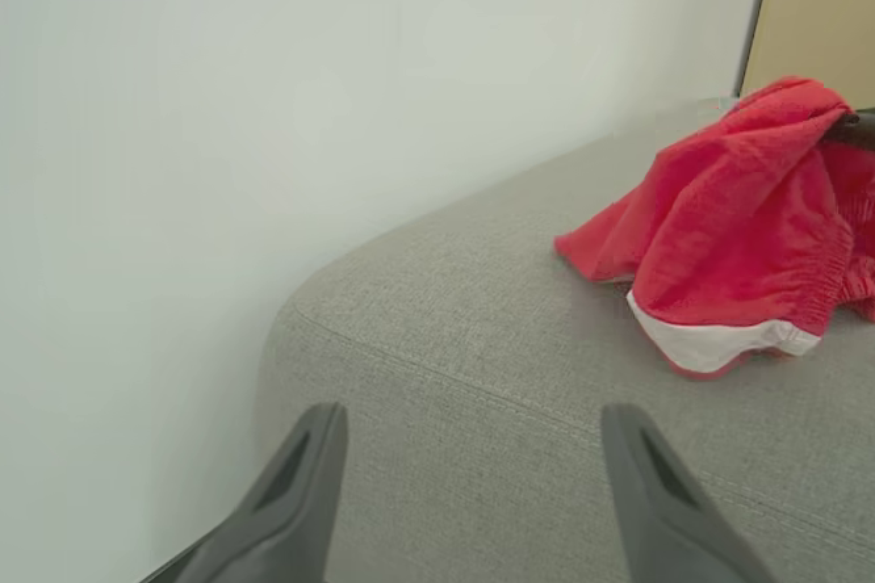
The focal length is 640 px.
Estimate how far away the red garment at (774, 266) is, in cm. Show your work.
True size ~ 12.6 cm
Endpoints: (693, 136), (819, 337)
Size in pixels = sqrt((819 - 693)**2 + (337 - 136)**2) = 237 px
Depth = focal length * true size / size in pixels = 640 * 12.6 / 237 = 34.0 cm
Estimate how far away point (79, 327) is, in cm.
46.2
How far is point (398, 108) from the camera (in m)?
0.659
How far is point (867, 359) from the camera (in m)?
0.370
